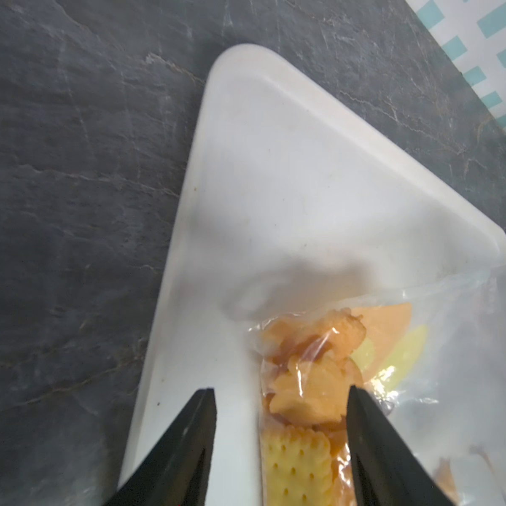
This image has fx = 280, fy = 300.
Which side of the ziploc bag seen at column 422, row 350 are the gripper jaws on in the image, right or left? Format: JSON -> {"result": "left"}
If the gripper moves right, does it get farther from the white tray seen at column 315, row 218? Format: JSON -> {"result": false}
For reaching the ziploc bag seen at column 422, row 350, does the white tray seen at column 315, row 218 go up or down in the picture? Format: JSON -> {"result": "down"}
